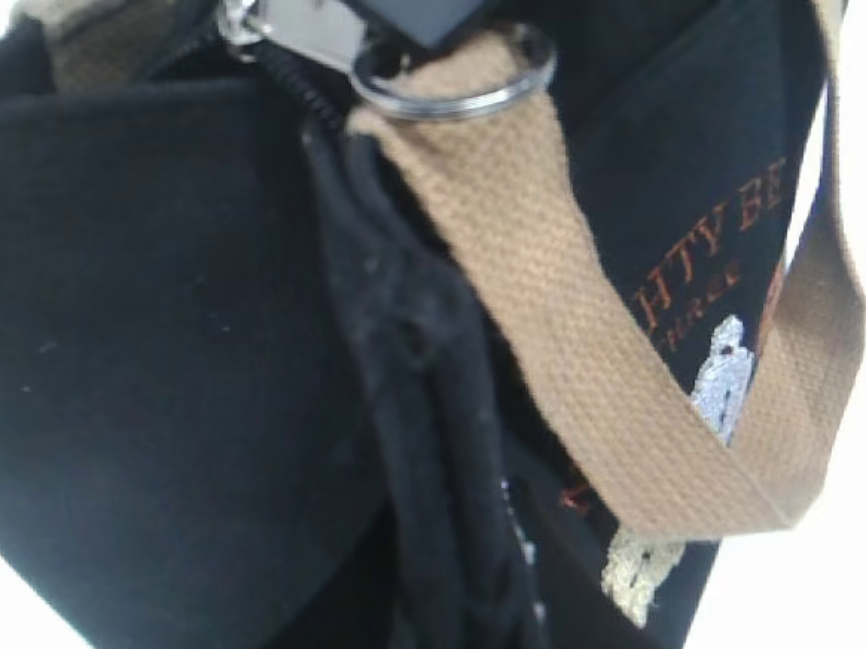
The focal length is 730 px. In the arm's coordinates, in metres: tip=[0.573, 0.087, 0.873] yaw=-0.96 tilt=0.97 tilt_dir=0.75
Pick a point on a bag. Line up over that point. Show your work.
Bag: pixel (195, 439)
Going straight down, the gripper lands at: (461, 549)
Gap right in the picture ≈ -0.039 m
Gap up in the picture ≈ 0.014 m
Picture right, in the arm's axes = (cos(yaw), sin(yaw)) = (cos(-0.96), sin(-0.96)) = (0.574, -0.819)
Picture up, in the arm's axes = (-sin(yaw), cos(yaw)) = (0.819, 0.574)
Move = gap right × picture right + gap up × picture up = -0.039 × (0.574, -0.819) + 0.014 × (0.819, 0.574) = (-0.011, 0.040) m
New position = tip + move = (0.573, 0.087) + (-0.011, 0.040) = (0.562, 0.127) m
Length of the move = √((-0.011)² + 0.040²) = 0.041 m
Lined up already (within 0.02 m)? 0.041 ≥ 0.02, so no
